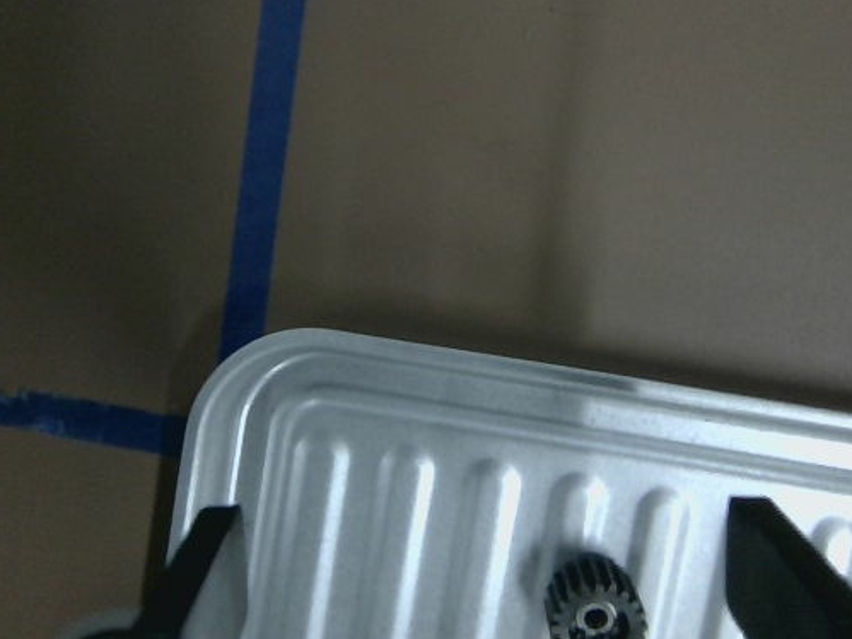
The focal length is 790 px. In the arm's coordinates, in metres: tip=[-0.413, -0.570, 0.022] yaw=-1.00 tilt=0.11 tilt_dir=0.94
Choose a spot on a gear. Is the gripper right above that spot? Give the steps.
Gear: pixel (595, 609)
Where the gripper would land: (477, 481)
Error right in the picture ≈ 0.025 m
Error up in the picture ≈ -0.028 m
Picture right, in the arm's axes = (cos(yaw), sin(yaw)) = (cos(-1.00), sin(-1.00)) = (0.540, -0.841)
Picture up, in the arm's axes = (-sin(yaw), cos(yaw)) = (0.841, 0.540)
Move = error right × picture right + error up × picture up = 0.025 × (0.540, -0.841) + (-0.028) × (0.841, 0.540) = (-0.010, -0.036) m
Goal = tip + move = (-0.413, -0.570) + (-0.010, -0.036) = (-0.423, -0.606) m
Length of the move = √((-0.010)² + (-0.036)²) = 0.037 m
Lined up (within 0.02 m)? 0.037 ≥ 0.02, so no
